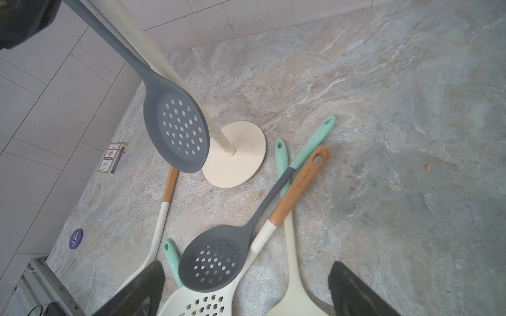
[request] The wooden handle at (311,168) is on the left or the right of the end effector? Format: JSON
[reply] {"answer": "right"}
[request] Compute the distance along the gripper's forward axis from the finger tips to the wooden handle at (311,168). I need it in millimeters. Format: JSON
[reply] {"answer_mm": 161}
